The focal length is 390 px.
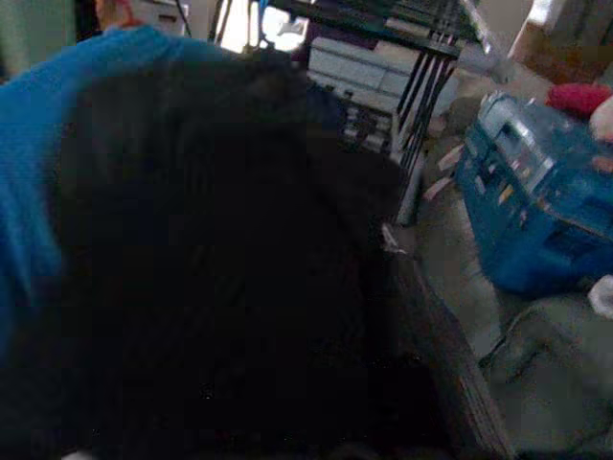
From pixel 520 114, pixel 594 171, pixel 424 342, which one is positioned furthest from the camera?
pixel 520 114

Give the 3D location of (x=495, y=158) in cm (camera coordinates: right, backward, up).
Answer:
(42.3, -86.6, 14.7)

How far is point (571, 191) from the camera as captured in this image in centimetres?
61.7

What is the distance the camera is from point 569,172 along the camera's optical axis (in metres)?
0.626

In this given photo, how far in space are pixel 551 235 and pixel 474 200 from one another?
0.257m

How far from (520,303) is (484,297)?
65 mm

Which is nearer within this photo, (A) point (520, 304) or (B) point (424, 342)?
(B) point (424, 342)

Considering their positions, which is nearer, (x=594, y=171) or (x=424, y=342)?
(x=424, y=342)

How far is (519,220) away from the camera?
27.22 inches

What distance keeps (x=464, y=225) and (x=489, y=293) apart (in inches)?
8.23

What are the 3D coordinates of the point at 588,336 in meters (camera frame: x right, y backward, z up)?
(0.406, -0.560, -0.161)

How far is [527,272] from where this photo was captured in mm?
706

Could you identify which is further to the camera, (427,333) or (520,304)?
(520,304)

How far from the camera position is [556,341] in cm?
58.6

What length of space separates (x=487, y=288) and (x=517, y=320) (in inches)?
4.21

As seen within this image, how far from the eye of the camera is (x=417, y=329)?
61mm

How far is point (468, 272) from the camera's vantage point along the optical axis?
2.720 ft

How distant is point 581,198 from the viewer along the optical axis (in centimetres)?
61.4

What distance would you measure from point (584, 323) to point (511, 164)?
1.107 ft

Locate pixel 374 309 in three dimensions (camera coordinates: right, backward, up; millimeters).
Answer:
(11, -64, -14)

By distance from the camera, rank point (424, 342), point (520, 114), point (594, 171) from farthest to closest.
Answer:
point (520, 114) > point (594, 171) > point (424, 342)

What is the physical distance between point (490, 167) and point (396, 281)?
2.990ft

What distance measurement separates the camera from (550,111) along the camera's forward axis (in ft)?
3.065
